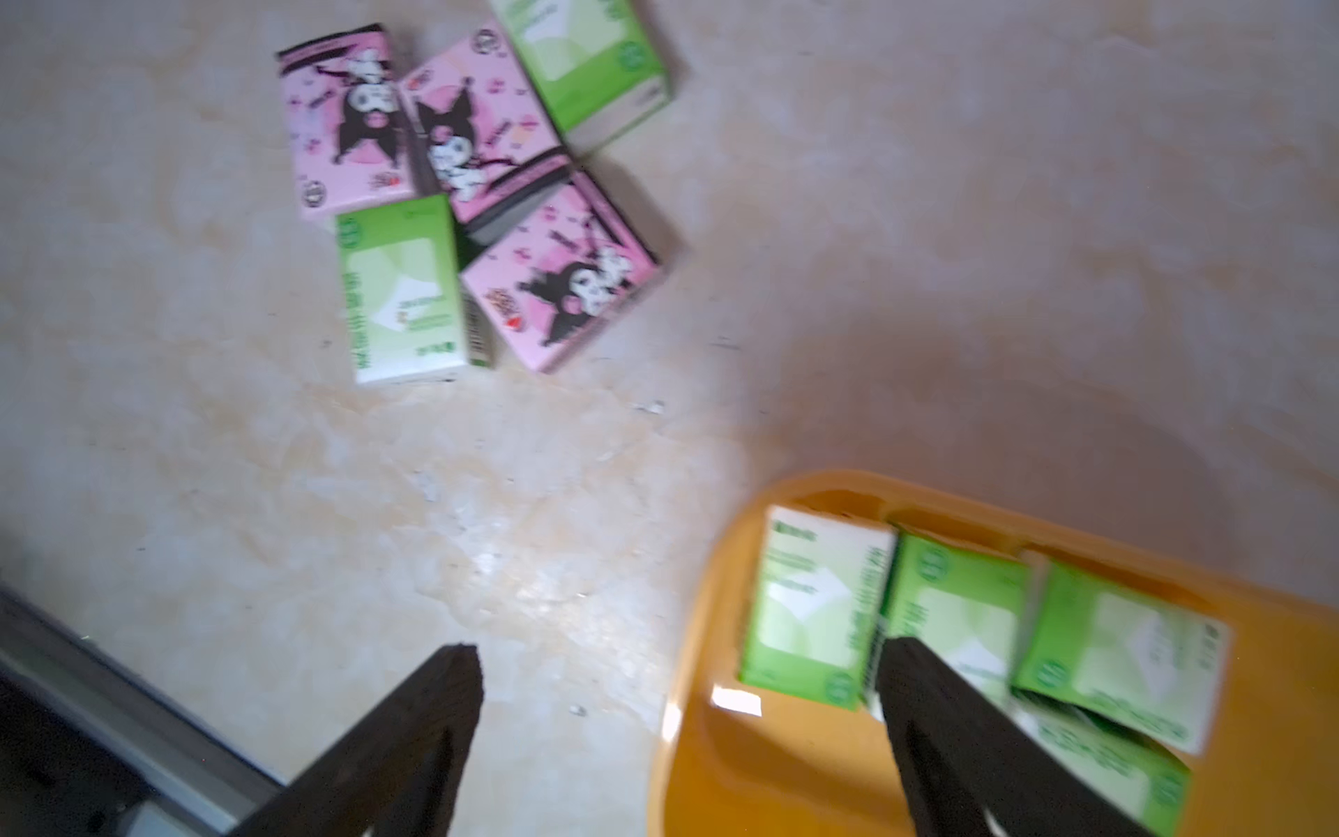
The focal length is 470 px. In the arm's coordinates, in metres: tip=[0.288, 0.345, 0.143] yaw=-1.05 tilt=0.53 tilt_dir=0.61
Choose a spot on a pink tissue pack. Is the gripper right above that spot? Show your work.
Pink tissue pack: at (499, 158)
Where the gripper would land: (687, 544)
Offset right in the image ~ -0.083 m
Offset up in the image ~ 0.161 m
Image right, in the arm's axes = (cos(yaw), sin(yaw)) = (cos(-1.05), sin(-1.05)) = (0.498, -0.867)
Image up, in the arm's axes = (-sin(yaw), cos(yaw)) = (0.867, 0.498)
Move = offset right * image right + offset up * image up = -0.083 * (0.498, -0.867) + 0.161 * (0.867, 0.498) = (0.098, 0.152) m
Goal = tip + move = (0.288, 0.345) + (0.098, 0.152) = (0.386, 0.497) m
Distance to move = sqrt(0.098**2 + 0.152**2) = 0.181 m
Lined up (within 0.02 m)? 0.181 >= 0.02, so no
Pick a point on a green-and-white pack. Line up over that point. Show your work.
Green-and-white pack: at (825, 562)
Where the gripper would land: (687, 544)
Offset right in the image ~ 0.055 m
Offset up in the image ~ 0.002 m
Image right, in the arm's axes = (cos(yaw), sin(yaw)) = (cos(-1.05), sin(-1.05)) = (0.498, -0.867)
Image up, in the arm's axes = (-sin(yaw), cos(yaw)) = (0.867, 0.498)
Move = offset right * image right + offset up * image up = 0.055 * (0.498, -0.867) + 0.002 * (0.867, 0.498) = (0.029, -0.047) m
Goal = tip + move = (0.288, 0.345) + (0.029, -0.047) = (0.317, 0.298) m
Distance to move = sqrt(0.029**2 + (-0.047)**2) = 0.055 m
Already lined up (within 0.02 m)? 0.055 >= 0.02, so no
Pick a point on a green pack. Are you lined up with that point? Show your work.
Green pack: at (583, 47)
Where the gripper would land: (687, 544)
Offset right in the image ~ -0.046 m
Offset up in the image ~ 0.206 m
Image right, in the arm's axes = (cos(yaw), sin(yaw)) = (cos(-1.05), sin(-1.05)) = (0.498, -0.867)
Image up, in the arm's axes = (-sin(yaw), cos(yaw)) = (0.867, 0.498)
Move = offset right * image right + offset up * image up = -0.046 * (0.498, -0.867) + 0.206 * (0.867, 0.498) = (0.156, 0.142) m
Goal = tip + move = (0.288, 0.345) + (0.156, 0.142) = (0.444, 0.487) m
Distance to move = sqrt(0.156**2 + 0.142**2) = 0.211 m
Lined up (within 0.02 m)? 0.211 >= 0.02, so no
